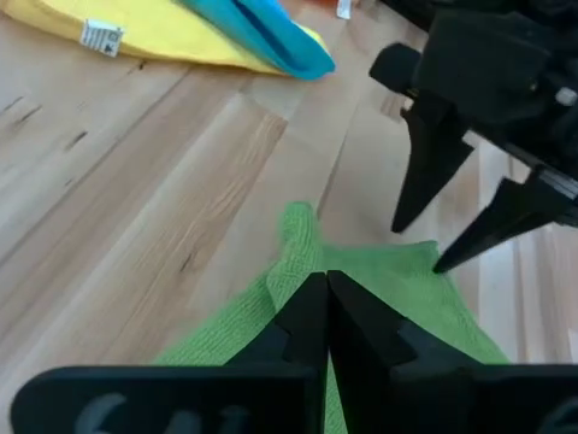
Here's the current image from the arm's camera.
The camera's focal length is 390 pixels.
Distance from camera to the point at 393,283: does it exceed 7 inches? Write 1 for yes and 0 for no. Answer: 1
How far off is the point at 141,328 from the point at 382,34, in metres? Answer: 0.396
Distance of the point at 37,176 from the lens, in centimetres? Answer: 18.6
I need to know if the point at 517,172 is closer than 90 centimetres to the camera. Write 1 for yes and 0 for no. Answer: 1
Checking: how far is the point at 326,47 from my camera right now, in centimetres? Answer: 36.3
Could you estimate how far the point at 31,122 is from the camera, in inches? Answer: 7.9
